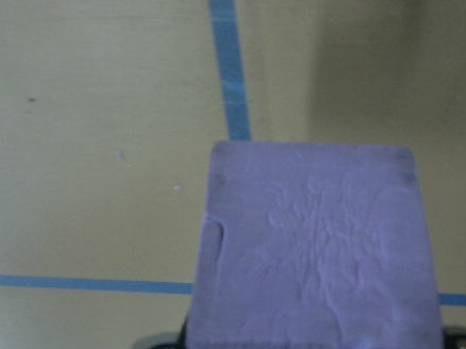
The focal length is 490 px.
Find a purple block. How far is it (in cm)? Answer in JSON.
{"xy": [317, 281], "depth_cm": 11.1}
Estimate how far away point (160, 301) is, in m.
0.295
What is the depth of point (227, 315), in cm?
10.7
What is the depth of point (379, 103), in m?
0.202
